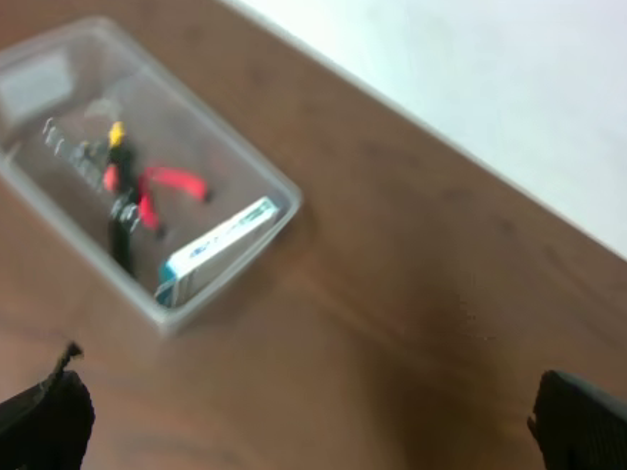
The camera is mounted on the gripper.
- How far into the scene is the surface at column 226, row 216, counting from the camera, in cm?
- 55.2 cm.
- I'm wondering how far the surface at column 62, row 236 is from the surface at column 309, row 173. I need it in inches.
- 11.9 in.
